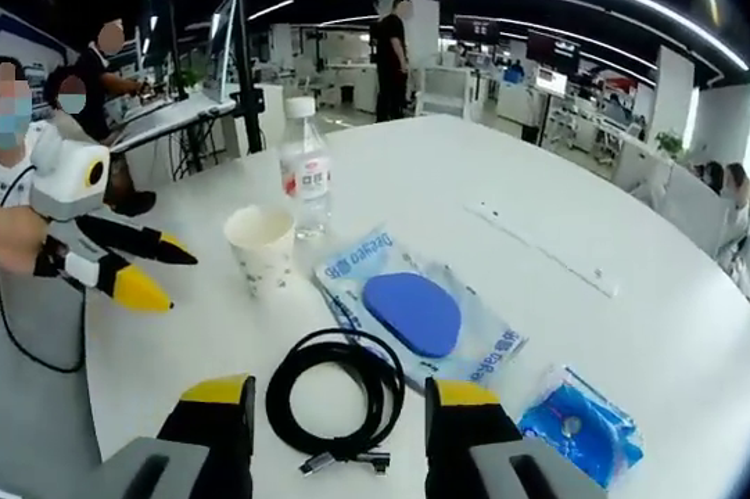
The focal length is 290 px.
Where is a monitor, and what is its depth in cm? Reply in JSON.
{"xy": [222, 18], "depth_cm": 42.4}
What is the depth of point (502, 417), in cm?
6.6
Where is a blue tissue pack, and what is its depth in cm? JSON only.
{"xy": [484, 343], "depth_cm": 23.5}
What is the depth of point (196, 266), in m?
0.346
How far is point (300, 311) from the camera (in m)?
0.288
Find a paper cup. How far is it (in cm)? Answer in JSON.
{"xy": [259, 233], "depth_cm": 29.7}
